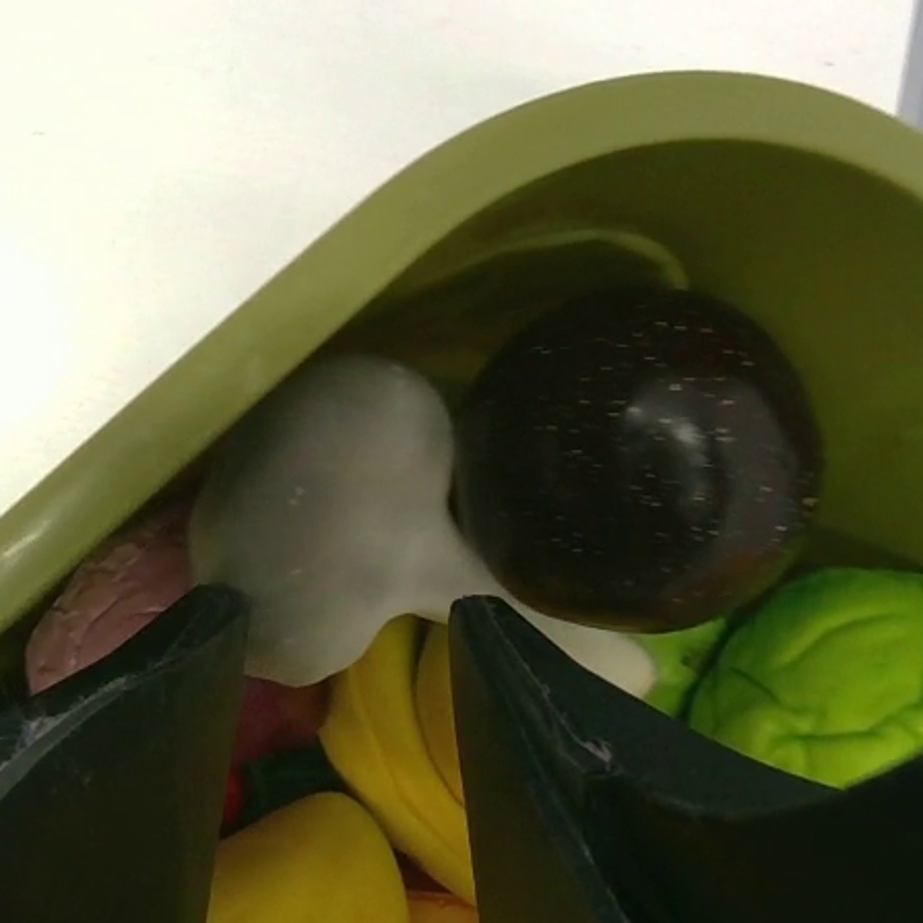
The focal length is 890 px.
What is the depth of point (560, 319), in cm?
15.7
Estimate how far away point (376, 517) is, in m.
0.163
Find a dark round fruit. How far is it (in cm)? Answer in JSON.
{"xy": [637, 422], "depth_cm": 14.4}
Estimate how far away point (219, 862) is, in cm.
18.6
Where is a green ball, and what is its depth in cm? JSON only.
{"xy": [872, 670], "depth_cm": 16.7}
